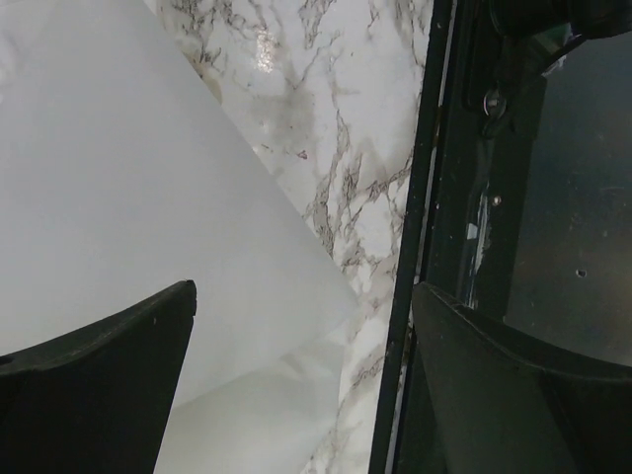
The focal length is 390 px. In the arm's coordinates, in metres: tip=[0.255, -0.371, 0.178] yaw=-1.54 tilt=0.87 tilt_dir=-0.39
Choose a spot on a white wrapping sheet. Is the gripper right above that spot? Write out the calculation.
White wrapping sheet: at (134, 192)
Spot straight below the gripper: (221, 248)
Offset right in the image ≈ -0.057 m
Offset up in the image ≈ 0.042 m
Image right, in the arm's axes = (cos(yaw), sin(yaw)) = (cos(-1.54), sin(-1.54)) = (0.031, -1.000)
Image up, in the arm's axes = (-sin(yaw), cos(yaw)) = (1.000, 0.031)
Move = offset right × image right + offset up × image up = -0.057 × (0.031, -1.000) + 0.042 × (1.000, 0.031) = (0.040, 0.058) m
Goal = tip + move = (0.255, -0.371) + (0.040, 0.058) = (0.295, -0.313) m
Distance to move = √(0.040² + 0.058²) = 0.070 m
Lined up (within 0.02 m)? 0.070 ≥ 0.02, so no
